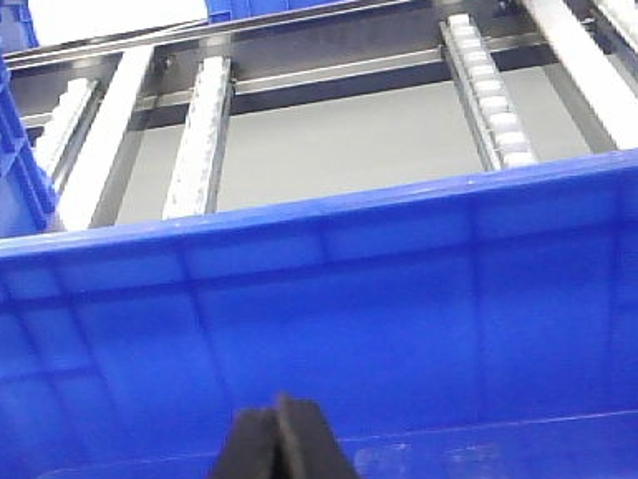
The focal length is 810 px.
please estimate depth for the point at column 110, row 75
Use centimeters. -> roughly 103.2 centimeters
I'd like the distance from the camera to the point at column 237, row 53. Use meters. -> roughly 1.033 meters
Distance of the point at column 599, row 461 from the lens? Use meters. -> roughly 0.438 meters
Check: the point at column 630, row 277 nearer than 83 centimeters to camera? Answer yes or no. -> yes
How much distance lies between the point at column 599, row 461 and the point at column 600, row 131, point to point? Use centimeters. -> roughly 34.7 centimeters
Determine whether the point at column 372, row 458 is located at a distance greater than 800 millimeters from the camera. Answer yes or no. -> no
